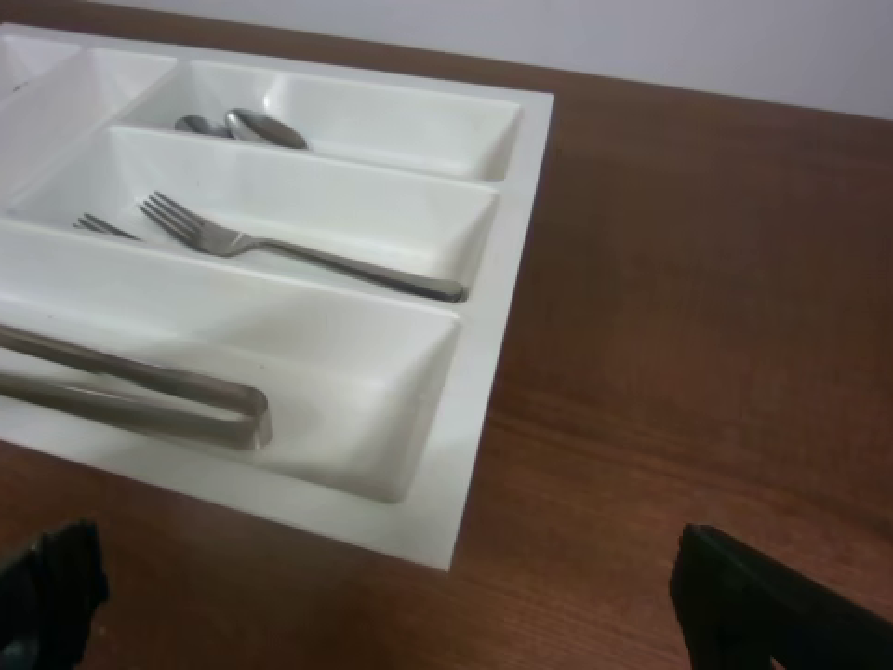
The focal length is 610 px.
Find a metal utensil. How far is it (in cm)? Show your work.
Location: (255, 127)
Endpoints: (225, 119), (304, 139)
Size in pixels = √((304 − 225)² + (139 − 119)²) = 81 px
Actual size ≈ 5.5 cm
Depth = focal length × actual size ÷ size in pixels = 610 × 5.5 ÷ 81 = 41.4 cm
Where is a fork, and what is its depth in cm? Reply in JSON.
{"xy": [196, 231], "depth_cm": 35.1}
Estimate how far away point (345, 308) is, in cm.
26.2
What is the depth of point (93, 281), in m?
0.296
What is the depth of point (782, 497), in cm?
24.8
